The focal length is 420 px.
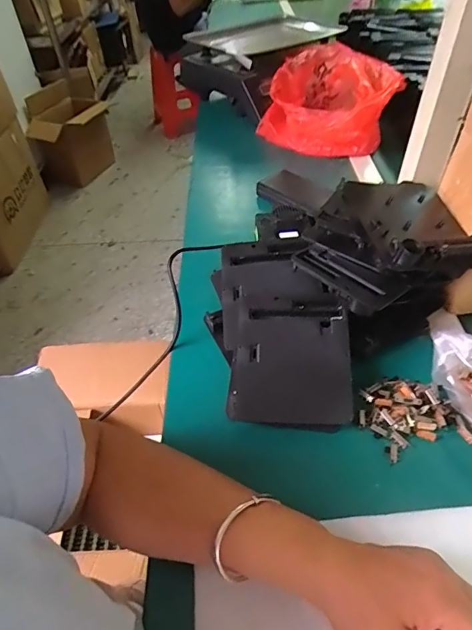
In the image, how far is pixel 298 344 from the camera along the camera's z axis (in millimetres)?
431

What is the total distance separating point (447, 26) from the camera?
449mm

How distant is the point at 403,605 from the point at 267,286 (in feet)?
1.05

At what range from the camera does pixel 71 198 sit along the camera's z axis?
84.39 inches

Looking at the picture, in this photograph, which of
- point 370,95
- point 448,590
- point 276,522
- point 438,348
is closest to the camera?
point 448,590

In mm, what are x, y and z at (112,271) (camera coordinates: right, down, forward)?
(-516, -180, 1763)

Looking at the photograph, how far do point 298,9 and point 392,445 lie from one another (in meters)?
2.63

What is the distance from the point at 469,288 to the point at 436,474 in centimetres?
21.8

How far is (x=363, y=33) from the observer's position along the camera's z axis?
3.834ft

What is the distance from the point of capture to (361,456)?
394 mm

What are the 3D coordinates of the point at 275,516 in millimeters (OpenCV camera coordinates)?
(28, 144, 302)

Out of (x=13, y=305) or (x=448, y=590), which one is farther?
(x=13, y=305)

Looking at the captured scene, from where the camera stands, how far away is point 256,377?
0.42 m

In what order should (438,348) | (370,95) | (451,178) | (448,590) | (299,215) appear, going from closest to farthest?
1. (448,590)
2. (438,348)
3. (451,178)
4. (299,215)
5. (370,95)

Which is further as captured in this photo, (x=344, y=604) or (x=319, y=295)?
(x=319, y=295)

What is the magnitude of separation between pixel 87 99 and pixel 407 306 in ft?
7.12

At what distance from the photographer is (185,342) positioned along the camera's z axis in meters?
0.50

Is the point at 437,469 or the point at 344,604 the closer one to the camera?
the point at 344,604

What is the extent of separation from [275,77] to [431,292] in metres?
0.57

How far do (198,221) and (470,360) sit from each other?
462mm

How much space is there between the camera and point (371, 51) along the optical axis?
111.3 cm

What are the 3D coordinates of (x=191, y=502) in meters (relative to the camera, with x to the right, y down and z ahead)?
(-0.033, 0.136, 0.307)

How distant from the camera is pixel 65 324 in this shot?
1.59 meters
